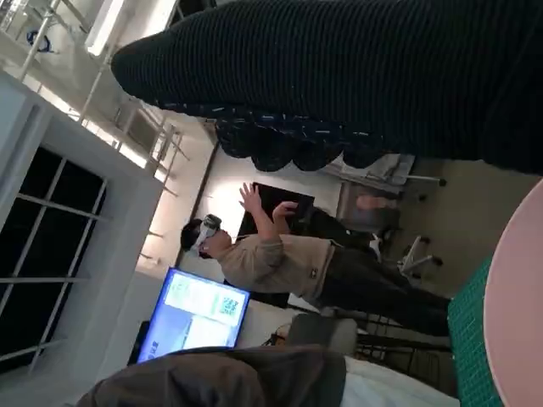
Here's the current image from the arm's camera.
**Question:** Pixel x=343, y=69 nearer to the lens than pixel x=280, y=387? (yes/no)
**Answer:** Yes

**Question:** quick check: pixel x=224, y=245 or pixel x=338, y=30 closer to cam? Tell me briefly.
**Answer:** Between pixel x=224, y=245 and pixel x=338, y=30, the one closer to the camera is pixel x=338, y=30.

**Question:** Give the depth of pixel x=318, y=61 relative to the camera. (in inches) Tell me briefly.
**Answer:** Along the camera's viewing axis, pixel x=318, y=61 is 3.0 in out.

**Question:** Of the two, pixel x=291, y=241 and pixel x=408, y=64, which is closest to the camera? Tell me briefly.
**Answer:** Depth-wise, of pixel x=291, y=241 and pixel x=408, y=64, the nearer is pixel x=408, y=64.

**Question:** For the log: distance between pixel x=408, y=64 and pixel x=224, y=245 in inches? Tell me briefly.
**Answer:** The Euclidean distance from pixel x=408, y=64 to pixel x=224, y=245 measures 59.0 in.

